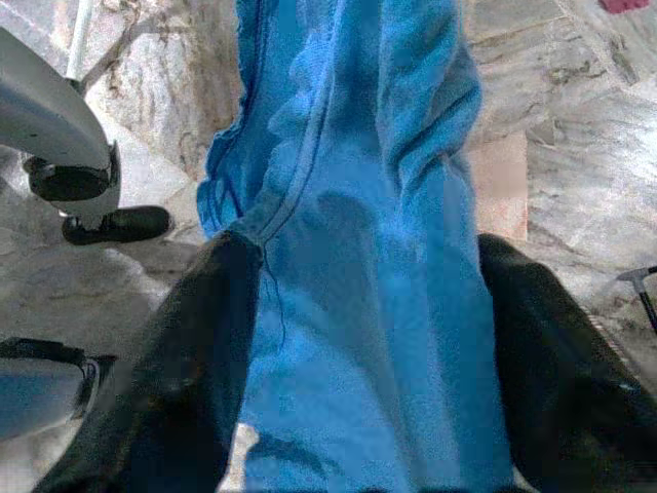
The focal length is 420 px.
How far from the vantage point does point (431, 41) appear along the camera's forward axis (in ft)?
0.210

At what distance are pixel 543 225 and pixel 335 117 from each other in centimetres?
106.5

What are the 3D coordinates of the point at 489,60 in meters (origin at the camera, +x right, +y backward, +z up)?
(0.443, -1.136, 0.495)

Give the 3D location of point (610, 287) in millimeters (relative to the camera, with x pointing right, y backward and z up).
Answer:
(693, -1014, -113)

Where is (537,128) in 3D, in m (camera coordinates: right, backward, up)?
(0.560, -1.105, 0.299)

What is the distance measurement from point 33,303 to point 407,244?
85.3cm

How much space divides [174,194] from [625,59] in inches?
54.77

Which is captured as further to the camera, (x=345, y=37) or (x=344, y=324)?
(x=344, y=324)

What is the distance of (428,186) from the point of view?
0.220ft

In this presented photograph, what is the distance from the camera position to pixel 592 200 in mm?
1079

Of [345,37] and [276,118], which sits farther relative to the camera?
[276,118]

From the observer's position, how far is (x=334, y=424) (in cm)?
12.1

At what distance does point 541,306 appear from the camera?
6.2 centimetres

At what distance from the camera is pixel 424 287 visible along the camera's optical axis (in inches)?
2.59

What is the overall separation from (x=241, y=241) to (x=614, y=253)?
120.0 cm

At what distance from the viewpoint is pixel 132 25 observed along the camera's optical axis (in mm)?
928

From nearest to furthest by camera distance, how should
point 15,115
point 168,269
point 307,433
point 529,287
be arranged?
point 529,287 < point 307,433 < point 15,115 < point 168,269

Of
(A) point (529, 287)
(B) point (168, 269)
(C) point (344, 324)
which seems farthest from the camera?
(B) point (168, 269)

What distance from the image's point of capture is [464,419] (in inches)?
2.46

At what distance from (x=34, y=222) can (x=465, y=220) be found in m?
0.898

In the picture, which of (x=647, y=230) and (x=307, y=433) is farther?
(x=647, y=230)

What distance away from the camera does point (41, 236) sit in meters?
0.763
